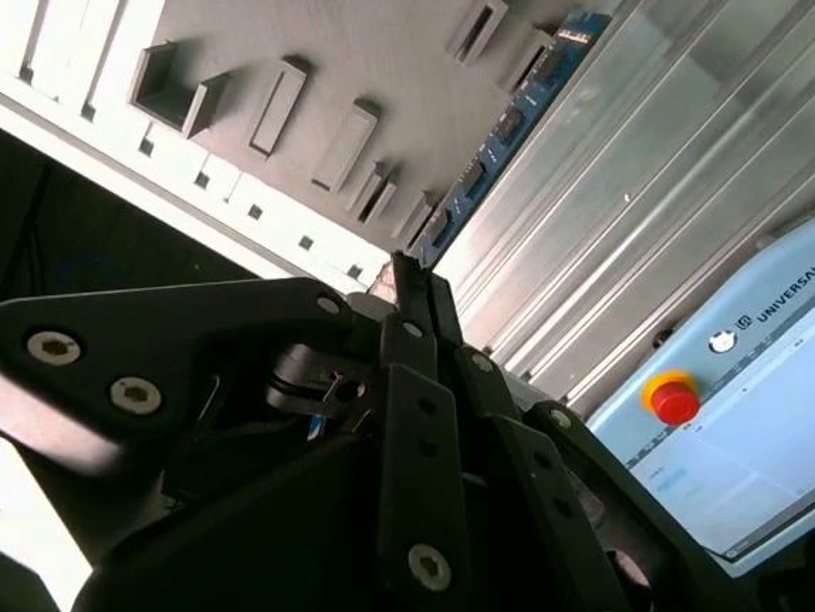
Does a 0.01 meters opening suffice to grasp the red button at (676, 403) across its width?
No.

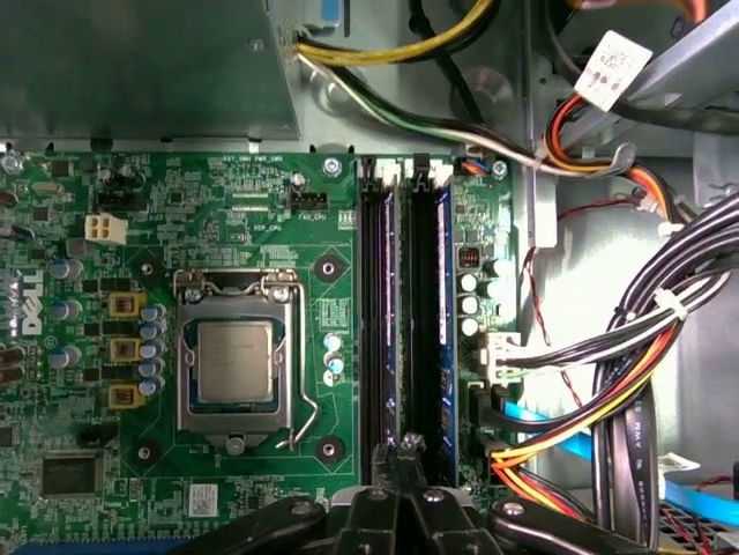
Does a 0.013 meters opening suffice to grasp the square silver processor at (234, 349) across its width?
No.

